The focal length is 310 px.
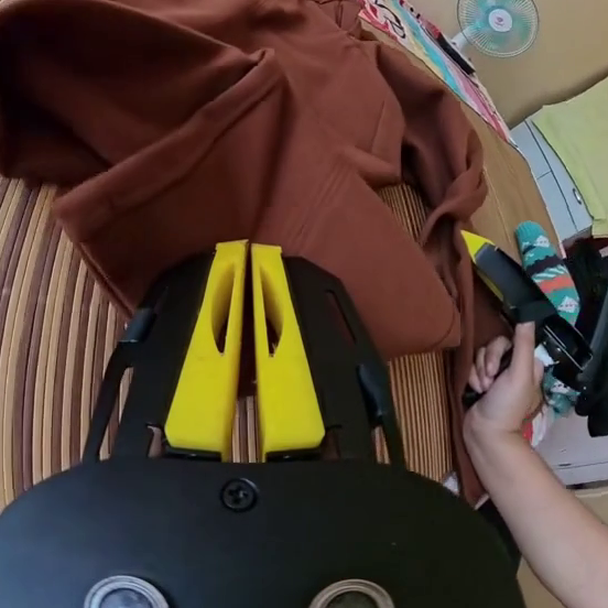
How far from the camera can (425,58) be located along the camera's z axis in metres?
0.668

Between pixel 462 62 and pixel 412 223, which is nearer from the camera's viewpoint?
pixel 412 223

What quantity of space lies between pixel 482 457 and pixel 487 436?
0.022 metres

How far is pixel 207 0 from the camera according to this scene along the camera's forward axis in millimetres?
185

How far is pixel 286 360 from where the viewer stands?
0.269 ft

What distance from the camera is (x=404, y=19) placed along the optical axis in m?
0.757

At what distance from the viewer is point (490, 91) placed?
4.633ft

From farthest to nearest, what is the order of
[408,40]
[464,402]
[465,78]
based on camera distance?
[465,78], [408,40], [464,402]

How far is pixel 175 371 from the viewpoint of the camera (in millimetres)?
74

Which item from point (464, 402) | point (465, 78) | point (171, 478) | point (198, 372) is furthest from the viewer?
point (465, 78)

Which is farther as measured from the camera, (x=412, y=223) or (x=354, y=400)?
(x=412, y=223)

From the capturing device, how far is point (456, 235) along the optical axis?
280 mm

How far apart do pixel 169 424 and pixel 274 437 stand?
0.024 meters

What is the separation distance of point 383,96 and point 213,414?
0.317m

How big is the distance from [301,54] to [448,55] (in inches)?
46.82

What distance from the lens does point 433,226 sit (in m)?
0.290

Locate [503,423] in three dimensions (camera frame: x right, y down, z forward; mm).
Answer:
(176, 108, 238)

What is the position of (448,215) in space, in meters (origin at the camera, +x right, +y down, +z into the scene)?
(0.145, -0.081, 0.283)

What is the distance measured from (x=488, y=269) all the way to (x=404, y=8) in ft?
4.235

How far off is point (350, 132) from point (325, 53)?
0.113 metres

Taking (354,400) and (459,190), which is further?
(459,190)

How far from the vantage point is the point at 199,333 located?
0.084 metres

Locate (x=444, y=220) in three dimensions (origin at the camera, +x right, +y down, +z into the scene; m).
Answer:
(0.143, -0.078, 0.291)
